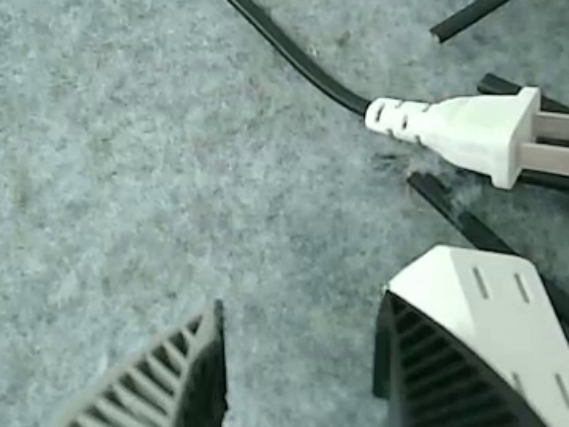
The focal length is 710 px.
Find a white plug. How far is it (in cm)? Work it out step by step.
Pixel: (482, 133)
Edge pixels: (484, 95), (490, 177)
Apparent size = sqrt((490 - 484)^2 + (177 - 95)^2) = 82 px
Real size ≈ 2.0 cm
Depth = focal length * real size / apparent size = 710 * 2.0 / 82 = 17.3 cm
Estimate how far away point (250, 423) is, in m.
0.165
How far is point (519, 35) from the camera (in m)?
0.183
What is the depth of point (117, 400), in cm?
10.2
